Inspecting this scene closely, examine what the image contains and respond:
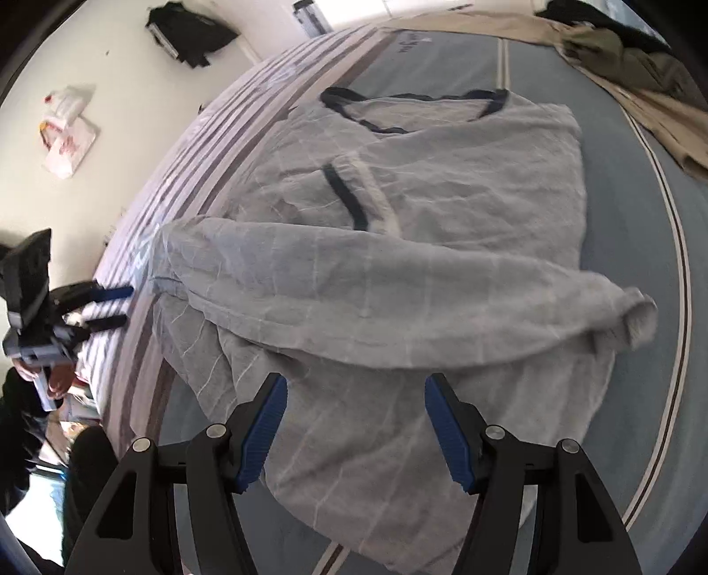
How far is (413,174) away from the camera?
173mm

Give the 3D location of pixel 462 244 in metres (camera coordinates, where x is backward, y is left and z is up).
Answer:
(-0.146, -0.062, 0.036)

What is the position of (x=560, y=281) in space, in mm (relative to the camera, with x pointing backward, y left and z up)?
(-113, -107, 14)

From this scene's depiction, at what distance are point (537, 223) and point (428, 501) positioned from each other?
16.7 cm

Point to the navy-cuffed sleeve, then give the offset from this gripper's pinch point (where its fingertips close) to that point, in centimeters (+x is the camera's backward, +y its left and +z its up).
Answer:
(349, 194), offset (-5.0, 0.4, 11.5)

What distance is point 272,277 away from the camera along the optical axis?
0.568 feet

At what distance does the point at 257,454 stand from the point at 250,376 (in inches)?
4.01

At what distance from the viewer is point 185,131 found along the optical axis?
2.544 feet

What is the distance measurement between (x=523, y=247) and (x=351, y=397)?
0.429ft

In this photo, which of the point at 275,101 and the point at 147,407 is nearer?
the point at 147,407

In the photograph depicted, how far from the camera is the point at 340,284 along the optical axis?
0.512 ft

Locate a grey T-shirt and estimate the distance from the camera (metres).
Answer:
[442,199], 0.160 metres

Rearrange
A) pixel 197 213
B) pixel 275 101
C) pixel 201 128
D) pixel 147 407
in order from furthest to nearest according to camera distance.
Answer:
pixel 201 128 → pixel 275 101 → pixel 197 213 → pixel 147 407

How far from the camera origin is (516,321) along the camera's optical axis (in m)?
0.116

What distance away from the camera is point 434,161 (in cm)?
17.9

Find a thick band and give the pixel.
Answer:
[398, 288]

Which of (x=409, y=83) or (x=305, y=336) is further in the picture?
(x=409, y=83)

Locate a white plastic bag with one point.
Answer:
[66,132]

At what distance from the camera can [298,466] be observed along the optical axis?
13.8 centimetres

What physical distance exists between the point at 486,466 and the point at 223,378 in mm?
183

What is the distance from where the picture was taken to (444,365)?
127mm

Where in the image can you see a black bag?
(190,31)
